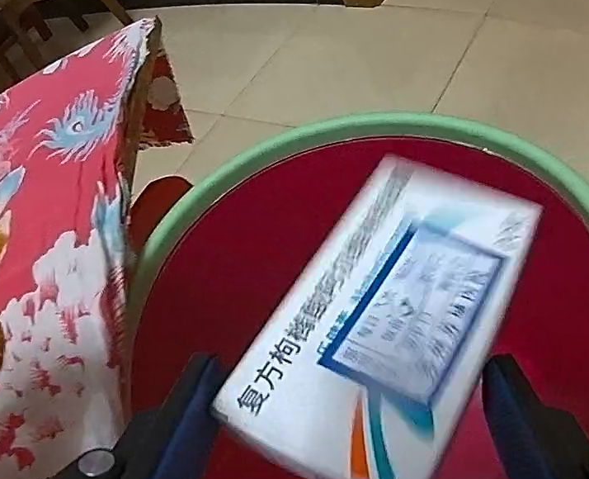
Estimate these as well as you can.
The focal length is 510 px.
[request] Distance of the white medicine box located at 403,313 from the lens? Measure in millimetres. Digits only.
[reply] 109
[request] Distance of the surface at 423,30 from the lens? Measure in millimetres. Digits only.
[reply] 1149
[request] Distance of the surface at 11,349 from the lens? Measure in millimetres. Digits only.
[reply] 225
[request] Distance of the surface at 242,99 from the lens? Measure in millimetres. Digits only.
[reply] 1226
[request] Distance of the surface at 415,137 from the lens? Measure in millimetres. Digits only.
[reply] 251
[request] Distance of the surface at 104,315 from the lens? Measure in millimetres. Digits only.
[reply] 217
